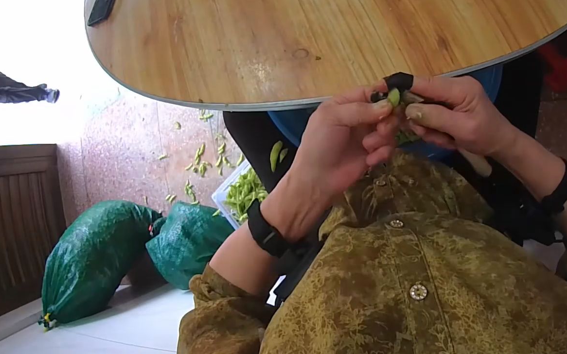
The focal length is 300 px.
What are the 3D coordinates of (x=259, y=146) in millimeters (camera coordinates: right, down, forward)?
(-46, -56, 558)

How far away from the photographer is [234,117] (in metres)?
0.573

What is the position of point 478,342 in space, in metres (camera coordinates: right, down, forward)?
(0.114, 0.099, 0.131)

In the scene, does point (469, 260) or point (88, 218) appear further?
point (88, 218)

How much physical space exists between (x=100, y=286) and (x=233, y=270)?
3.643ft

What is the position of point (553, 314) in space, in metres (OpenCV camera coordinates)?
(0.165, 0.083, 0.113)

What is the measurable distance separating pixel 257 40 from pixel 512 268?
1.190 feet

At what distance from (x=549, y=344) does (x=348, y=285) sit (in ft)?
0.484

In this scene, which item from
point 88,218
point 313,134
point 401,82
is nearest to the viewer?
point 401,82

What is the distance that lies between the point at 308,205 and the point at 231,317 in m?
0.140

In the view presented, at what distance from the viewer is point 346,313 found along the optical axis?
18.1cm

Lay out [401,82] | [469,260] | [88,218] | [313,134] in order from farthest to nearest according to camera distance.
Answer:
1. [88,218]
2. [313,134]
3. [401,82]
4. [469,260]

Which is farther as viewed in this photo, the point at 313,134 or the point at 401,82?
the point at 313,134

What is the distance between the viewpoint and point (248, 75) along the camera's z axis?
13.99 inches

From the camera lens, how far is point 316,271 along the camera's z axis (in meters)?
0.224

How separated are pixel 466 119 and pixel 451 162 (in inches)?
8.48

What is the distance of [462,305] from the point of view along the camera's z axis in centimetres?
15.3

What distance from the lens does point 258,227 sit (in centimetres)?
30.0

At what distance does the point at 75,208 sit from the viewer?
1737 mm

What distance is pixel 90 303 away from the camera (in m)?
0.974

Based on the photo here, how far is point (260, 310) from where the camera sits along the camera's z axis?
0.292 metres

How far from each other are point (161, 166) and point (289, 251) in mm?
1246
